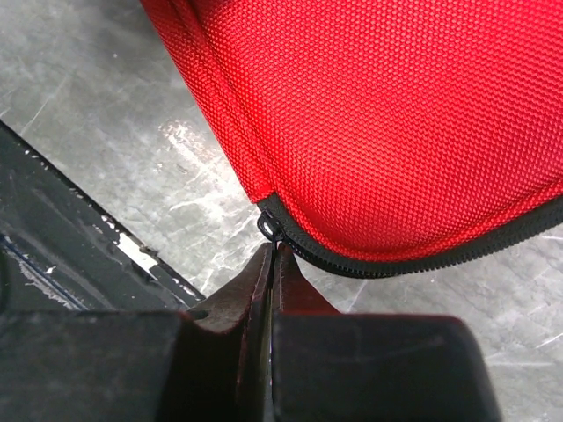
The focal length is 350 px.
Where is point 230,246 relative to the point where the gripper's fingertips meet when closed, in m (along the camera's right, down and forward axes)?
(-0.032, 0.005, 0.071)

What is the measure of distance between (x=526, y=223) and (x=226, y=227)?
158 mm

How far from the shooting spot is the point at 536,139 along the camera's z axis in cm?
10.6

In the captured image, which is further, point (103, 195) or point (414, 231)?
point (103, 195)

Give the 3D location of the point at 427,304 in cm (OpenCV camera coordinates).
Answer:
(8.7, 6.0, 21.5)

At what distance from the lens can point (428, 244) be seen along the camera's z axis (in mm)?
119

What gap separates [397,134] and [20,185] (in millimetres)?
240

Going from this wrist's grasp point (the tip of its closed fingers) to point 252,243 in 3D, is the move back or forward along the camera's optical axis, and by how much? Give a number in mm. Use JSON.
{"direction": "forward", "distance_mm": 69}

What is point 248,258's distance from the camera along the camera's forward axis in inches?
8.68

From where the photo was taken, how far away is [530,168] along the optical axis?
0.107 metres

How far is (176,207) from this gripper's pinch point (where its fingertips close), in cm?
9.8

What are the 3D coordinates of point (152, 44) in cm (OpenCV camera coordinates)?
(-8.1, -9.8, 20.4)

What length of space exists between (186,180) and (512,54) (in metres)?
0.176

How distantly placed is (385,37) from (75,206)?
0.212 meters

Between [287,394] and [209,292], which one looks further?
[209,292]

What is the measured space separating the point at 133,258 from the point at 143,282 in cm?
1.7

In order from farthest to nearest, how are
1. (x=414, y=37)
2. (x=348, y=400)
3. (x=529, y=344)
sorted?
(x=529, y=344), (x=414, y=37), (x=348, y=400)

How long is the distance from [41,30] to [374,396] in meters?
0.270

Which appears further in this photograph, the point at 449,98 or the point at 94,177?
the point at 94,177

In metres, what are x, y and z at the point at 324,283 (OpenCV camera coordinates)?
(0.023, 0.047, 0.219)

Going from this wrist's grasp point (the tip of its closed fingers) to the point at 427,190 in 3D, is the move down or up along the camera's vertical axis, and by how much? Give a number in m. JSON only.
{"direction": "up", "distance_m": 0.025}

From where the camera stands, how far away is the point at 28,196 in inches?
8.85

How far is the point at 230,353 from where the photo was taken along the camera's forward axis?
4.8 cm

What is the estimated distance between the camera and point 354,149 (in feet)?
0.366

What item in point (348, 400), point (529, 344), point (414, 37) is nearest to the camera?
point (348, 400)

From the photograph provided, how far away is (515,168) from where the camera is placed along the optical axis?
0.354 feet

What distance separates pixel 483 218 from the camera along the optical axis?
113 millimetres
